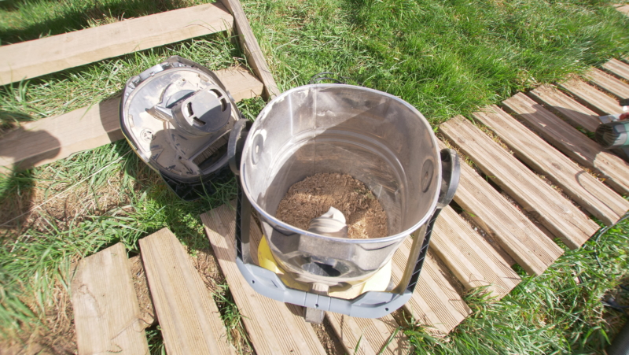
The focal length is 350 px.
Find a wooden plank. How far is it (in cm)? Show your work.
Pixel: (521, 183)
Endpoints: (447, 121), (587, 238)
Apparent size = √((587 − 447)² + (238 − 121)²) = 182 px
True size ≈ 47.9 cm
Depth = focal length × true size / apparent size = 350 × 47.9 / 182 = 92.1 cm
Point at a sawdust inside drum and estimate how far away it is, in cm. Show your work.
Pixel: (338, 198)
Endpoints: (284, 196), (386, 214)
Apparent size = √((386 − 284)² + (214 − 196)²) = 104 px
True size ≈ 24.0 cm
Depth = focal length × true size / apparent size = 350 × 24.0 / 104 = 80.8 cm
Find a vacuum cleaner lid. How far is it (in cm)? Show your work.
Pixel: (180, 123)
Endpoints: (156, 65), (207, 193)
Apparent size = √((207 − 156)² + (193 − 65)²) = 138 px
True size ≈ 30.8 cm
Depth = focal length × true size / apparent size = 350 × 30.8 / 138 = 78.1 cm
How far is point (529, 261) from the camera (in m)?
0.811
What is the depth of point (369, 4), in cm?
121.1
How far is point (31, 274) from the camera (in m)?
0.726
